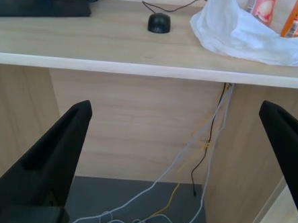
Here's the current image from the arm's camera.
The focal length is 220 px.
From the viewpoint of this shot, is the shopping bag at column 249, row 38 under 200 mm away?
(A) Yes
(B) No
B

From the viewpoint of this shot, is the point at column 257, row 80 under 170 mm away?
(A) No
(B) Yes
A

From the viewpoint of this shot, is the point at column 19, row 7 under 290 mm away?
(A) Yes
(B) No
B

